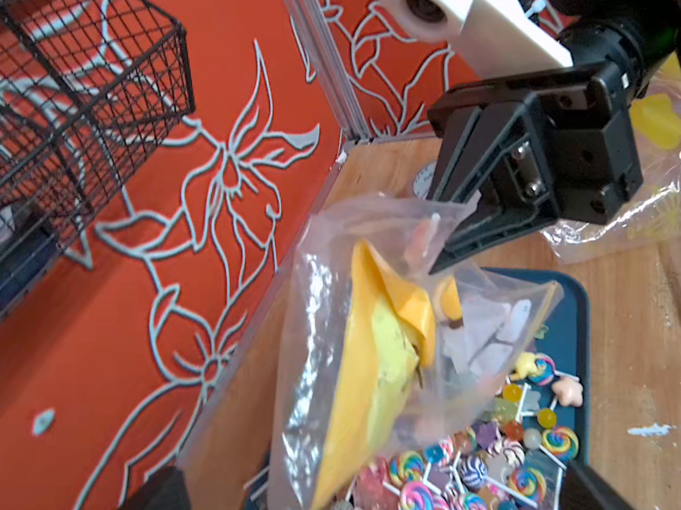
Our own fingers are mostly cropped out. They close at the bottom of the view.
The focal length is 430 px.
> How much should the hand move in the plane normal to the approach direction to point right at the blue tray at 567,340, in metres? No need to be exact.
0.18 m to the right / 0.16 m down.
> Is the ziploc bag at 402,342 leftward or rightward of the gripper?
Right.
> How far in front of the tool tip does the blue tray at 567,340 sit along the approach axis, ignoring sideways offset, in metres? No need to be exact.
0.24 m.
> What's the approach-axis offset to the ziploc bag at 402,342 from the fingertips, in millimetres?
81 mm.
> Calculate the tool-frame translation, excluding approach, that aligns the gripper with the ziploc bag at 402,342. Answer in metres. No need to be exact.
0.01 m to the right / 0.03 m down.
